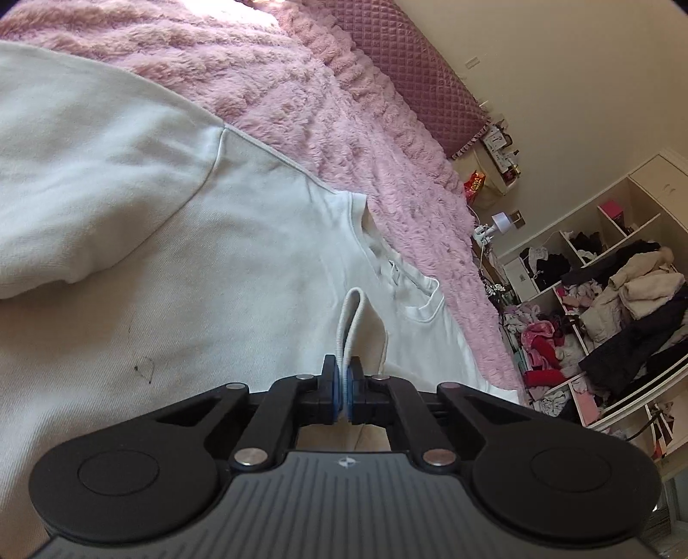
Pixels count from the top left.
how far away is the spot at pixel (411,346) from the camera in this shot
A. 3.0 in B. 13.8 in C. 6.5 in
B
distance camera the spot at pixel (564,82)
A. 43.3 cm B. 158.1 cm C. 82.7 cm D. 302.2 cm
B
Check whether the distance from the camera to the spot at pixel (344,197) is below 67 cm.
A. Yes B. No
A
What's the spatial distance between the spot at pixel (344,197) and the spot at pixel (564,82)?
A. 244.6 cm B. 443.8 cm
A
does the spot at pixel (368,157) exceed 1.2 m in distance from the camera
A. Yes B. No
B
